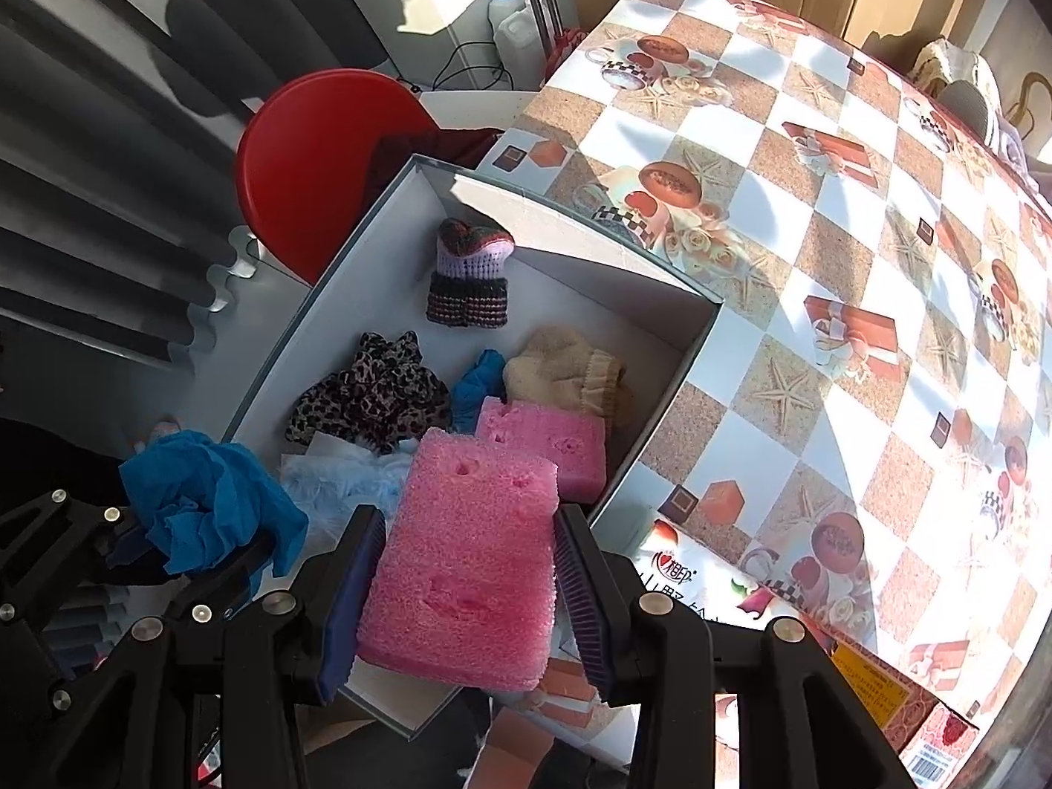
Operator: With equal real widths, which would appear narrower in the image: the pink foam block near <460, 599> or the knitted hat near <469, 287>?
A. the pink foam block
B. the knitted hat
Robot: B.
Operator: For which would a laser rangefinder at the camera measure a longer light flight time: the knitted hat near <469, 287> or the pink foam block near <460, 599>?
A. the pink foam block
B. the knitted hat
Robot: B.
